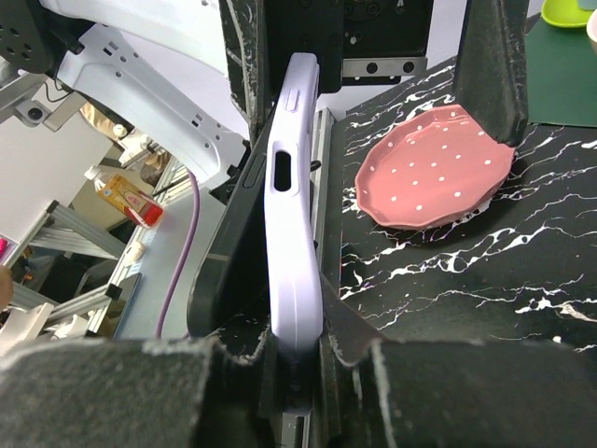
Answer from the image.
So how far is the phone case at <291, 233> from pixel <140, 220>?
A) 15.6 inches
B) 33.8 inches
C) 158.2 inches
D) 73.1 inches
B
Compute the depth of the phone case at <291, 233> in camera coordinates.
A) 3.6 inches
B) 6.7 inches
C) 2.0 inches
A
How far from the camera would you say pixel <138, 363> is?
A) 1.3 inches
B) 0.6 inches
A
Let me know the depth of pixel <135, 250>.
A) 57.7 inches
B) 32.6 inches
B
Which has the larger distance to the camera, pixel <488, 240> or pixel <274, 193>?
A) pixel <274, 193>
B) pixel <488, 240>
B
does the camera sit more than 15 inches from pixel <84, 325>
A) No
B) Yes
B
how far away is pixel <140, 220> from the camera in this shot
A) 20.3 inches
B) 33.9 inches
B
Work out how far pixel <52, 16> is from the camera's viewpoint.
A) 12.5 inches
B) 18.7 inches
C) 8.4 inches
A
